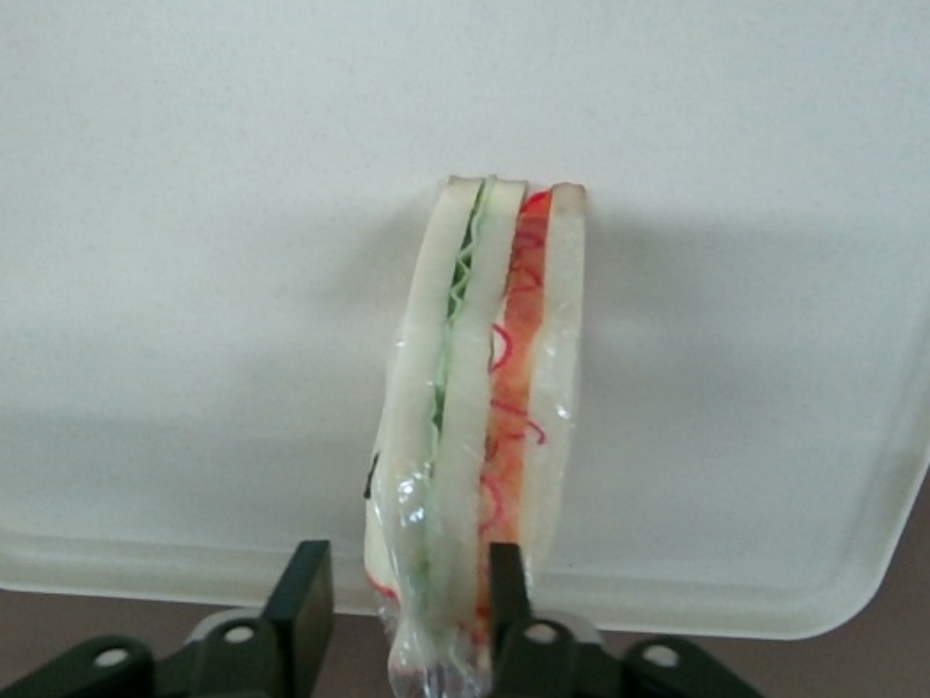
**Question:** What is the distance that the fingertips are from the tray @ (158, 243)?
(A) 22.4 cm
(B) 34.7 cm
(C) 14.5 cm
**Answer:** C

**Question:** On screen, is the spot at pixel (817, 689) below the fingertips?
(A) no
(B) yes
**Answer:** B

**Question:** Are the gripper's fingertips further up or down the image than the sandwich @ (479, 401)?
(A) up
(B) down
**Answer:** B

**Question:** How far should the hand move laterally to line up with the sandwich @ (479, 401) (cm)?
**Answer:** 1.6 cm right

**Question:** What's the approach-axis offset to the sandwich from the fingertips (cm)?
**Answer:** 0.6 cm

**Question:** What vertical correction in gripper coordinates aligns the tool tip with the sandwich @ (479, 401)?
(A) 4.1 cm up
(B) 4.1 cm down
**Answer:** A

